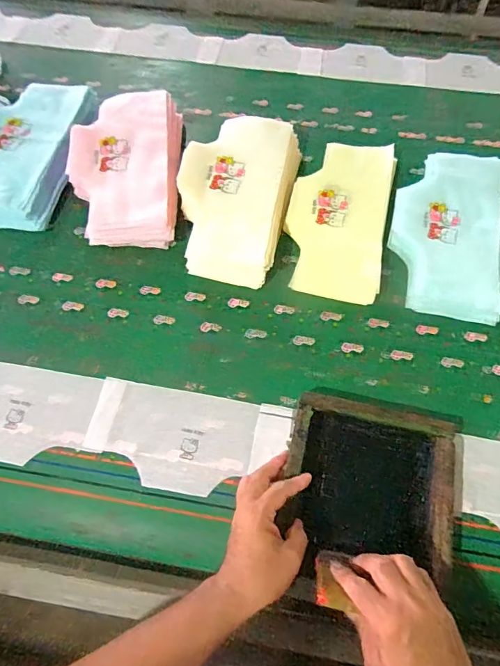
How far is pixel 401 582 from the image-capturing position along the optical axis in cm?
41.2

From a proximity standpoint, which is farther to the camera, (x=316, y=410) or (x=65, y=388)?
(x=65, y=388)

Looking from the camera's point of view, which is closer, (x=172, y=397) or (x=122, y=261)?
(x=172, y=397)

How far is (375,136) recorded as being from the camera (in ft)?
2.83

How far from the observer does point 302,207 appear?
0.74 metres

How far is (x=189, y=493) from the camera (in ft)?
1.84

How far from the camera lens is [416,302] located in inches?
25.92

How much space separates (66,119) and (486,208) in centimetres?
81.2

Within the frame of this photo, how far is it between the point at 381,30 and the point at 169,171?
1.09m

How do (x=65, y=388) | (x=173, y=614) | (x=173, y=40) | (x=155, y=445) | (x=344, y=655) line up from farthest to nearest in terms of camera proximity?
(x=173, y=40) → (x=65, y=388) → (x=155, y=445) → (x=344, y=655) → (x=173, y=614)

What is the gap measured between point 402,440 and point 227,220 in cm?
43.2

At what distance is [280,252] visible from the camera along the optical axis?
0.72 meters

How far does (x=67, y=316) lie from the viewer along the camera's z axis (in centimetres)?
69.2

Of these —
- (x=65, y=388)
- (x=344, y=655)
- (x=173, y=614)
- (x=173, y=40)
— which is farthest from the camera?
(x=173, y=40)

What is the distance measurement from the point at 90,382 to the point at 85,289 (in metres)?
0.16

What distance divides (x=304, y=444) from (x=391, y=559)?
162 mm

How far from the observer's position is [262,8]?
1290 mm

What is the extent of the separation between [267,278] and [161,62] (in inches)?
27.49

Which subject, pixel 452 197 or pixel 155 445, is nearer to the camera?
pixel 155 445

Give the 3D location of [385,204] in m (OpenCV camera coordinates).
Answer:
(0.245, -0.233, 0.734)

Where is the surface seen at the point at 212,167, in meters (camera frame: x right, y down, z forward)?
(-0.066, -0.293, 0.729)

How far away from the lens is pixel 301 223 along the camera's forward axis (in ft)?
2.38

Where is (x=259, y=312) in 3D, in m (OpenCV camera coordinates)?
(0.016, -0.035, 0.677)
